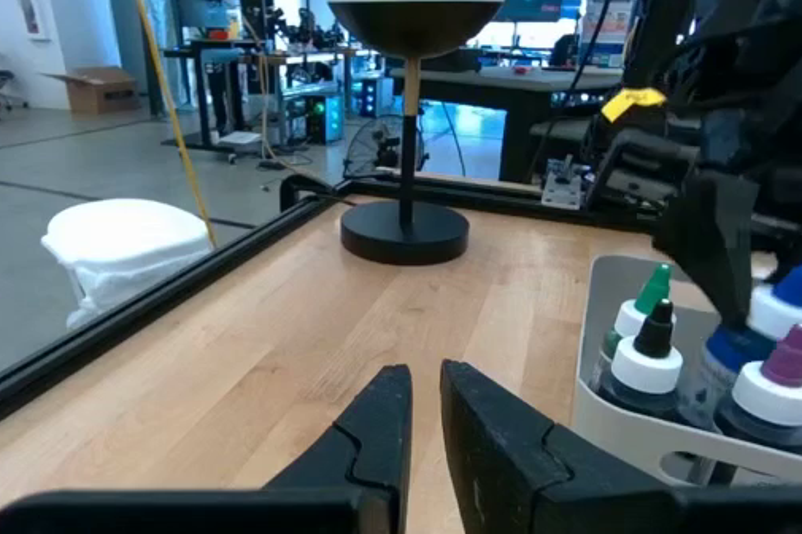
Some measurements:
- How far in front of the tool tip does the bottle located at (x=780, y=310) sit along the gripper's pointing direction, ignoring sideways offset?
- 4.4 in
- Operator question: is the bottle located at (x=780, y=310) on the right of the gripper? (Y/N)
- Y
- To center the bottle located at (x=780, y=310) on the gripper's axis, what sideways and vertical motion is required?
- right by 6.7 in, down by 1.3 in
